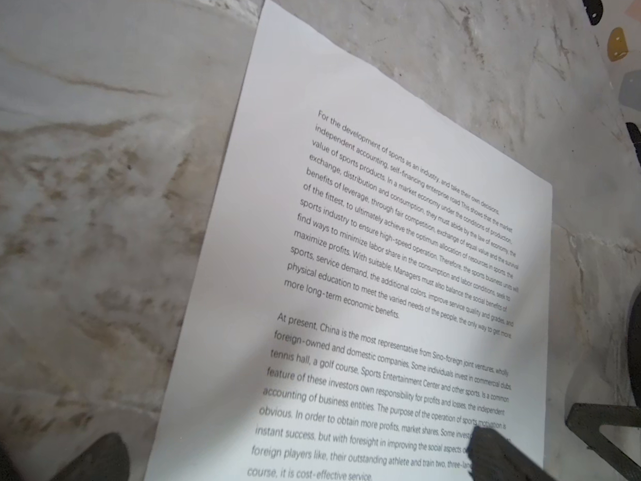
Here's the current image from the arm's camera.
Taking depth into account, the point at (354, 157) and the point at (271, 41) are 6 cm apart.
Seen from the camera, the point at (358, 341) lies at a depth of 15 cm.
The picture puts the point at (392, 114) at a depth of 18 cm.
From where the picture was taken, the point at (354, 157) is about 16 cm away.
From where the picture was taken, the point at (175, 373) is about 11 cm away.
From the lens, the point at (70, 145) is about 10 cm away.
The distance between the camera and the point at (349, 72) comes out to 17 cm.
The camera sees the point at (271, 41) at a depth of 15 cm.
